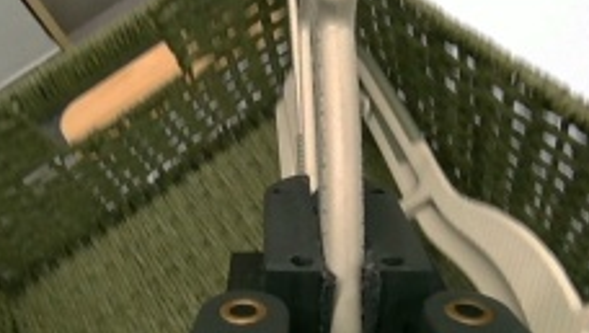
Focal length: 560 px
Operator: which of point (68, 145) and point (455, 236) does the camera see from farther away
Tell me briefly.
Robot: Point (68, 145), it's more distant.
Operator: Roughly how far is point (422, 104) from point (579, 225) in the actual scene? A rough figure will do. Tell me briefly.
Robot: Around 10 cm, point to point.
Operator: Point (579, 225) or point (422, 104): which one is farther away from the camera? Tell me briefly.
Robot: Point (422, 104) is further away.
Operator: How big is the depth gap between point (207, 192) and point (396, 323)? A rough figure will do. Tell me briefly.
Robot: Approximately 27 cm.
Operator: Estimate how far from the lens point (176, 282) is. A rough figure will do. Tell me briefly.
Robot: It's roughly 32 cm from the lens.
